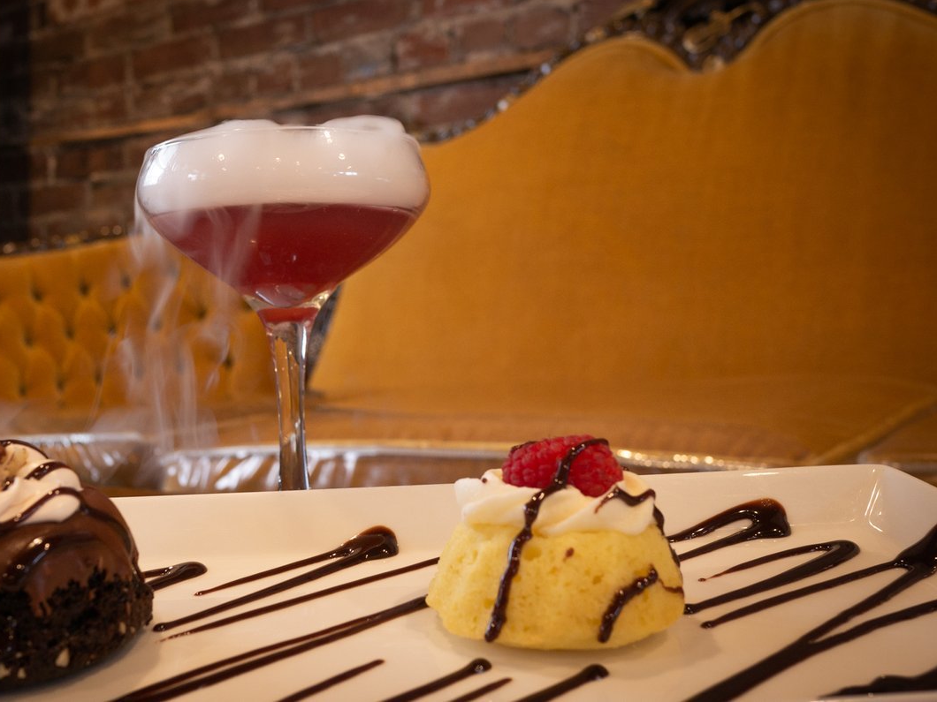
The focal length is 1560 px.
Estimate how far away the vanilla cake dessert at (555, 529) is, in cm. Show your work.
Opposite edges: (426, 596), (685, 596)
True size ≈ 6.0 cm
Size in the image = 685 - 426 = 259 px
Distance from the camera = focal length × true size / size in the image = 1560 × 6.0 / 259 = 36.1 cm
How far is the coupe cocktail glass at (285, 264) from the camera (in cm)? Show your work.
Opposite edges: (281, 125), (281, 489)
True size ≈ 10.5 cm
Size in the image = 489 - 125 = 364 px
Distance from the camera = focal length × true size / size in the image = 1560 × 10.5 / 364 = 45.0 cm
